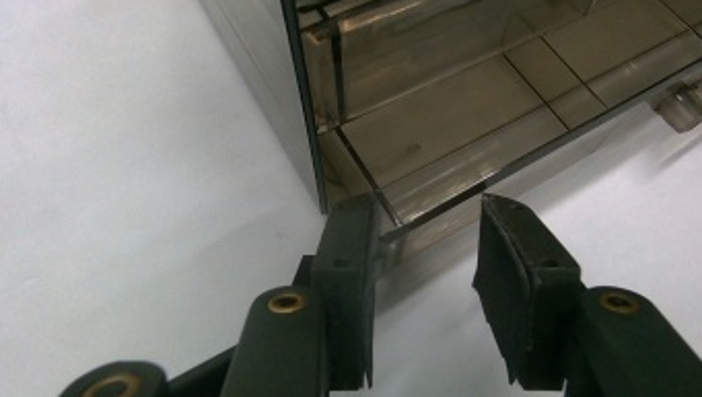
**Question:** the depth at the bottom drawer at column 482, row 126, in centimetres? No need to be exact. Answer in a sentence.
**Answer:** Along the camera's viewing axis, the bottom drawer at column 482, row 126 is 13 cm out.

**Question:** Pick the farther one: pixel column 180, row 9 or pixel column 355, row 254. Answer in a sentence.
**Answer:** Between pixel column 355, row 254 and pixel column 180, row 9, the one that lies farther from the camera is pixel column 180, row 9.

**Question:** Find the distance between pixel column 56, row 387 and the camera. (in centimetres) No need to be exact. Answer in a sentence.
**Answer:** Along the camera's viewing axis, pixel column 56, row 387 is 11 cm out.

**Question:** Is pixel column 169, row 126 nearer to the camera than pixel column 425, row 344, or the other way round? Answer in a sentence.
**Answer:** Between pixel column 425, row 344 and pixel column 169, row 126, the lens is nearest to pixel column 425, row 344.

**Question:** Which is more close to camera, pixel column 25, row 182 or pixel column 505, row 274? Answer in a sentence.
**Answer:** Of pixel column 505, row 274 and pixel column 25, row 182, the one nearer the lens is pixel column 505, row 274.

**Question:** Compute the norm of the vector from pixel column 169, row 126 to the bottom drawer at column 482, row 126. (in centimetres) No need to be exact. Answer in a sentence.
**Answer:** The straight-line distance between pixel column 169, row 126 and the bottom drawer at column 482, row 126 is 10 cm.

